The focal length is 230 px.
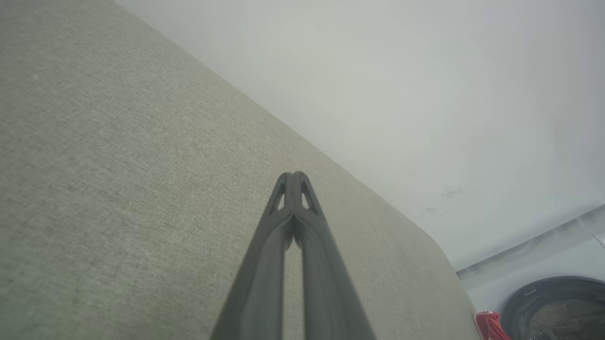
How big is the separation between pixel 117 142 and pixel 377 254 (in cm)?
34.9

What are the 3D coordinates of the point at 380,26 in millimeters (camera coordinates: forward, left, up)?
(526, -177, 309)

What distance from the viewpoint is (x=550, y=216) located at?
887mm

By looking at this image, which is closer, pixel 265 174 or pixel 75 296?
pixel 75 296

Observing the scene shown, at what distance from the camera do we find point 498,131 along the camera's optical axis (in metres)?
0.678

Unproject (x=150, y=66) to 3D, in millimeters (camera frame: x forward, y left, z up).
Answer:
(289, 193, 121)

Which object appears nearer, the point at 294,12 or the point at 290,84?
the point at 294,12

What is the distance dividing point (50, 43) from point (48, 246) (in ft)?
0.679

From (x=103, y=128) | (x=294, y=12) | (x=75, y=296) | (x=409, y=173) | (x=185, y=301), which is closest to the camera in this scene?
(x=75, y=296)

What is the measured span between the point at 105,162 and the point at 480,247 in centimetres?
131.5

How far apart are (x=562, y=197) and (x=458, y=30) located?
2.682ft

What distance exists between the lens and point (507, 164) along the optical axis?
747mm

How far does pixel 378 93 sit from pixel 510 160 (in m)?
0.521

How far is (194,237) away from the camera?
0.608ft

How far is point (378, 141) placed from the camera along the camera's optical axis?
0.700m

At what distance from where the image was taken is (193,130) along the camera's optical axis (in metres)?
0.262

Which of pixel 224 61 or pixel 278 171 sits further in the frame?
pixel 224 61

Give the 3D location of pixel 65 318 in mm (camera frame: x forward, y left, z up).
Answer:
(114, 127, -84)

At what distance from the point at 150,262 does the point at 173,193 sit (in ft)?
0.195

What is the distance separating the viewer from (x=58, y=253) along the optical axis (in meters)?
0.127

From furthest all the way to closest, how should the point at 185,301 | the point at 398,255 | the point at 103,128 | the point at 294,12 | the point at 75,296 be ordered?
the point at 294,12, the point at 398,255, the point at 103,128, the point at 185,301, the point at 75,296

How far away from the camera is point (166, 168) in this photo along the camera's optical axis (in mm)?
206

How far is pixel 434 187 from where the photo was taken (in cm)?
80.6
